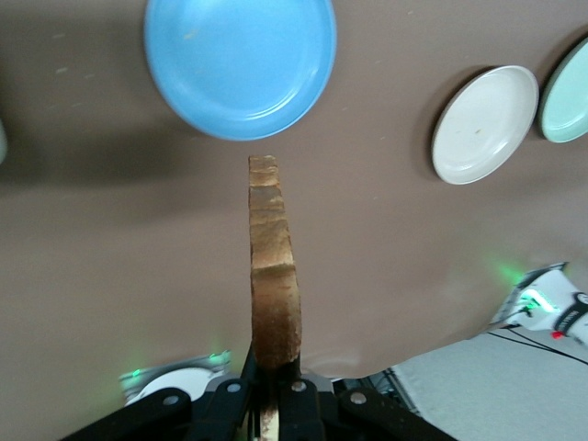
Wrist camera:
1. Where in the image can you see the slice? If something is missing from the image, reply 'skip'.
<275, 276>
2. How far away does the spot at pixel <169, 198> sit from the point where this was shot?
approximately 46.4 cm
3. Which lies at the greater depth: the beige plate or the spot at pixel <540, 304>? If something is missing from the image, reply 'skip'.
the spot at pixel <540, 304>
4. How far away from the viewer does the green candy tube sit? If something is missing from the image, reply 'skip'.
skip
